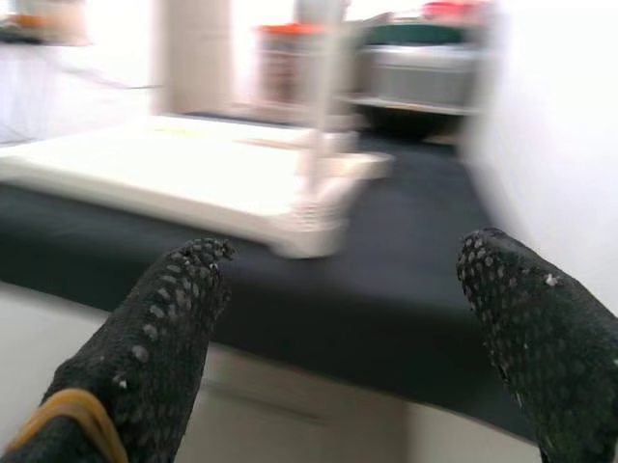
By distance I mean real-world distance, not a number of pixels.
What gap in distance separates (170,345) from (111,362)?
0.010 meters

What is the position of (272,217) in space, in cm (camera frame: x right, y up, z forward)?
(-4.2, 1.1, 41.7)

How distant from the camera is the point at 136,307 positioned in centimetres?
6.7

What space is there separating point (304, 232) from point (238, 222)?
0.254 feet

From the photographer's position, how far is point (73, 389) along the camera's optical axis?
2.20 inches

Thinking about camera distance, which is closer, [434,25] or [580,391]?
[580,391]

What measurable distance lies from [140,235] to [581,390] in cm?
41.4

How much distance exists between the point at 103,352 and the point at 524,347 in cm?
7.3

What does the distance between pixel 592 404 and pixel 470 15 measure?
1015 mm

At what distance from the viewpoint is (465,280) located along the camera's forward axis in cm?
9.6

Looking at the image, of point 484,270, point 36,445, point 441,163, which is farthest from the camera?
point 441,163

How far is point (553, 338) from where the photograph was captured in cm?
6.7

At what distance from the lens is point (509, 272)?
0.079 meters

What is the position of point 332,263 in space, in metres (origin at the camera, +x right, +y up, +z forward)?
(0.021, -0.037, 0.403)

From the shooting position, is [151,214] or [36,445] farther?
[151,214]

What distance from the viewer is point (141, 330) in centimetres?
6.2

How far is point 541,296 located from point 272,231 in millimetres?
359

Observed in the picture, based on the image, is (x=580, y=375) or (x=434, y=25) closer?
(x=580, y=375)

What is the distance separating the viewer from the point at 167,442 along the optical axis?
6.3cm

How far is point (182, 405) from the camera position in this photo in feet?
0.226

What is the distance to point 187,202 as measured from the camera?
1.477ft

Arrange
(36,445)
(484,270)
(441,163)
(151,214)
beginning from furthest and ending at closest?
(441,163)
(151,214)
(484,270)
(36,445)

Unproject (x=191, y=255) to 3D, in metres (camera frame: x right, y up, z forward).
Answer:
(-0.026, -0.006, 0.085)
